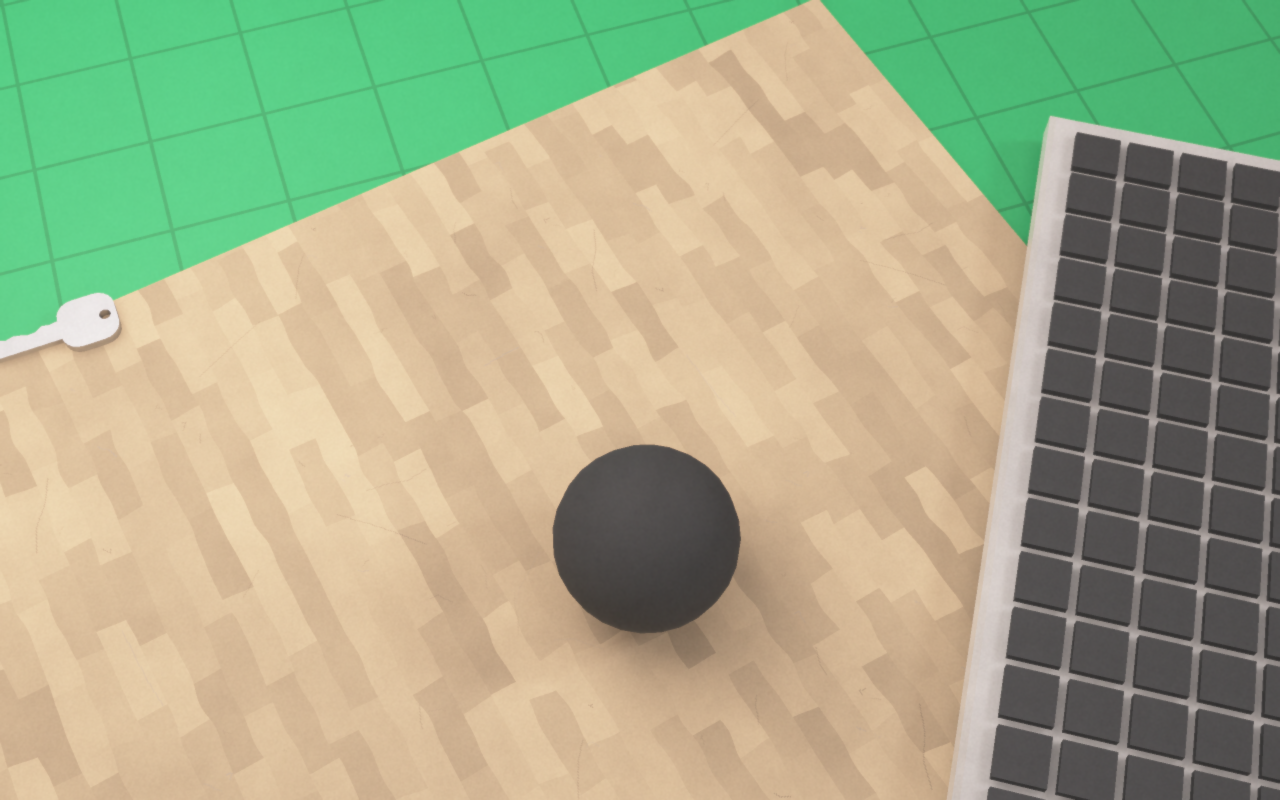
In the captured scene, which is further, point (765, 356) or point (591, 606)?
point (765, 356)

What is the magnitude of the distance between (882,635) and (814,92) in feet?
0.720

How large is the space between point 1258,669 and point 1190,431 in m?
0.080

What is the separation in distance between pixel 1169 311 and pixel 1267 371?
3.7 cm

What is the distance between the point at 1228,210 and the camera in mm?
562

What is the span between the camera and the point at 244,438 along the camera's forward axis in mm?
525

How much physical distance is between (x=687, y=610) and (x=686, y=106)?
0.220 m

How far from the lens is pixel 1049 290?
543 mm

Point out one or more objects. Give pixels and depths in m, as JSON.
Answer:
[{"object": "key", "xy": [70, 328], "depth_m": 0.541}]

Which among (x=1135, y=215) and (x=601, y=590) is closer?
(x=601, y=590)

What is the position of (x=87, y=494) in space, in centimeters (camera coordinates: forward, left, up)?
(51.4, 17.9, -3.1)

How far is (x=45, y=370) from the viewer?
0.536 m

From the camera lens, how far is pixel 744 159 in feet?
1.925

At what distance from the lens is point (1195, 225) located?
55.5cm

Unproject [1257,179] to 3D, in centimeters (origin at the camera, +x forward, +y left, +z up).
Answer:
(56.5, -22.0, 7.9)

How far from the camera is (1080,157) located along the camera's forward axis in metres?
0.569

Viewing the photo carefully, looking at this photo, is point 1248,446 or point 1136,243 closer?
point 1248,446

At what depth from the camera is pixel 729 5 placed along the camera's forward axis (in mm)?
627
